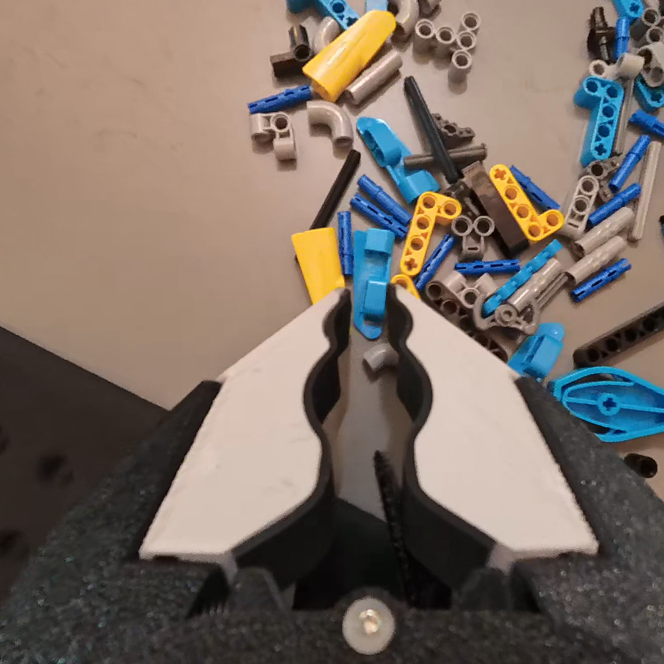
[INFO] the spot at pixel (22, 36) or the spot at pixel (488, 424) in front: The spot at pixel (488, 424)
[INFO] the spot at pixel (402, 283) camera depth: 6.4 inches
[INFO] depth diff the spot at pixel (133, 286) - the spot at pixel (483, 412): 3.3 inches
